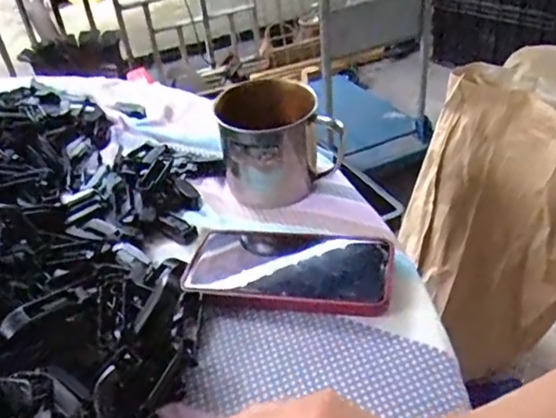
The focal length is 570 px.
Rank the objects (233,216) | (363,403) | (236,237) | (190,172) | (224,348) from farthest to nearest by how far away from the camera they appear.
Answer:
(190,172) → (233,216) → (236,237) → (224,348) → (363,403)

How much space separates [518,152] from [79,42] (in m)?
1.986

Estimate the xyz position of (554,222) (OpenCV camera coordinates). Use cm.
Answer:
(49.3, 2.3, 101.3)

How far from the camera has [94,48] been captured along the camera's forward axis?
2332mm

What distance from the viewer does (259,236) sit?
47.2cm

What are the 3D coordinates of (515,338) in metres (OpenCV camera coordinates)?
(0.493, 0.269, 1.176)

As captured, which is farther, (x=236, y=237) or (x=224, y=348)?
(x=236, y=237)

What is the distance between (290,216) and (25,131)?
31.1 cm

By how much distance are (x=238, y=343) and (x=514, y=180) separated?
2.564 feet

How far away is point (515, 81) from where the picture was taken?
1024 millimetres

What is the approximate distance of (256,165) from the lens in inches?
19.87

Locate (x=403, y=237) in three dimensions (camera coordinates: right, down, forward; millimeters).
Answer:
(269, 62, 1214)

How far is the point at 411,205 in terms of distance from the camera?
1.182 meters

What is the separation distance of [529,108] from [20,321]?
83.0 cm

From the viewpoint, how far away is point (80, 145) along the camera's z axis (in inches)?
25.58

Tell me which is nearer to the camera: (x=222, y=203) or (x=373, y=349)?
(x=373, y=349)

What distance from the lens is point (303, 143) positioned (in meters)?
0.517

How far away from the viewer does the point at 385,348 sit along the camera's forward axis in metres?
0.387

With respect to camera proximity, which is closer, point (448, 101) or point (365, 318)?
point (365, 318)

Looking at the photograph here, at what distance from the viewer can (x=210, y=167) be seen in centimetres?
58.5

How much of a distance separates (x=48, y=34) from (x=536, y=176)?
219.3 cm

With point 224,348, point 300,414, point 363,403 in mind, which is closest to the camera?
point 300,414

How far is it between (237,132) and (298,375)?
0.218 metres
